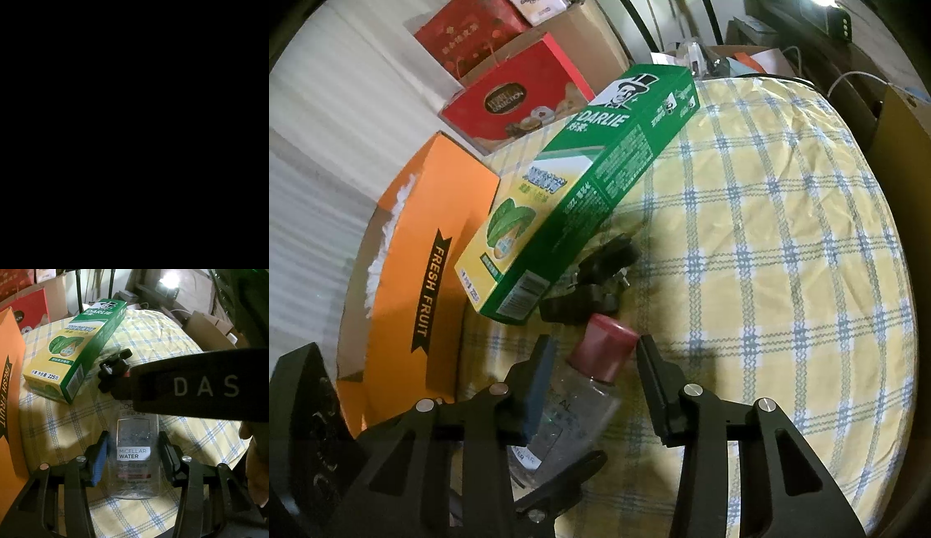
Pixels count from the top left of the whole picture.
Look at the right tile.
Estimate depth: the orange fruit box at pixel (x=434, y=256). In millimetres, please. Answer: 178 millimetres
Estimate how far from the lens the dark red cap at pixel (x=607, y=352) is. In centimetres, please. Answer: 11.4 centimetres
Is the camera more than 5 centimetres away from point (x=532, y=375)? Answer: yes
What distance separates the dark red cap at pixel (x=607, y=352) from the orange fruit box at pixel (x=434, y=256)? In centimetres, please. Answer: 15.8 centimetres
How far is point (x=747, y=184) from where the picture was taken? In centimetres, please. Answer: 13.4 centimetres
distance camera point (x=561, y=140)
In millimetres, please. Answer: 164 millimetres
